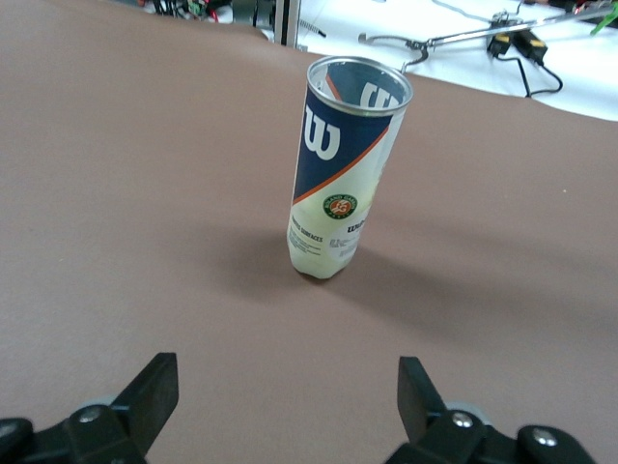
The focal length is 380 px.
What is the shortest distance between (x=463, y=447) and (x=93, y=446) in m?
0.090

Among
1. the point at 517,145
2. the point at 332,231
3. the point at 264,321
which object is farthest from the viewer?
the point at 517,145

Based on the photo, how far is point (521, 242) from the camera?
1.562ft

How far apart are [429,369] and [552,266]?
231 millimetres

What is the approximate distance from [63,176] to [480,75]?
0.779 metres

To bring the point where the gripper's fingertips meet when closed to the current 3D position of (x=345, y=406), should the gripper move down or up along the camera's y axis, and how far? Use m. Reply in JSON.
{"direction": "down", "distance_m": 0.084}

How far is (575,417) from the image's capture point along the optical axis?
0.340 metres

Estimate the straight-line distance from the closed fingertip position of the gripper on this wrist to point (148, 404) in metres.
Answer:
0.060

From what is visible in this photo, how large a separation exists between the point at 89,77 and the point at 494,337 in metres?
0.666

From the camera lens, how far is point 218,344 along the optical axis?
13.36 inches

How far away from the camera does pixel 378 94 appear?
0.295 metres

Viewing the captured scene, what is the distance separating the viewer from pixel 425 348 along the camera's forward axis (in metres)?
0.364

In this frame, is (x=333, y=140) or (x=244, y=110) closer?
(x=333, y=140)

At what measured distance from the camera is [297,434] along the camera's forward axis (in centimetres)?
30.1

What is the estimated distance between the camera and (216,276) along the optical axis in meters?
0.384

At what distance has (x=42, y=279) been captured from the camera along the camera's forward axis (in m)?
0.355

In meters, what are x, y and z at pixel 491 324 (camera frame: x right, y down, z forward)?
(0.188, 0.093, 0.391)

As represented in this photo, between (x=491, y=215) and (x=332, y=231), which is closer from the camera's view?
(x=332, y=231)

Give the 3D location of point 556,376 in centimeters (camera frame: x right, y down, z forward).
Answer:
(24.0, 13.7, 36.3)

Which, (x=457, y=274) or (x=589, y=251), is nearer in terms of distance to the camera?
(x=457, y=274)

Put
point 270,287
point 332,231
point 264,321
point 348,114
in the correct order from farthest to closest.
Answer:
point 270,287 → point 264,321 → point 332,231 → point 348,114

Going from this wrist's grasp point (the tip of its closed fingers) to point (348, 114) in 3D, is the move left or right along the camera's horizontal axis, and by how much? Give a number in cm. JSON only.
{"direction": "right", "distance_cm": 3.4}

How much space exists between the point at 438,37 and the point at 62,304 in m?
0.841

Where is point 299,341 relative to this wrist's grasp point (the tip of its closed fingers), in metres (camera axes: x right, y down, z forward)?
(-0.001, 0.037, 0.187)

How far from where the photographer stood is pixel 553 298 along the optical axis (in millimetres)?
425

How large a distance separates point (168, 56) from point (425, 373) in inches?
27.22

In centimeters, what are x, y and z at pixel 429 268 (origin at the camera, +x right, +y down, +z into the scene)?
(13.4, 3.7, 42.9)
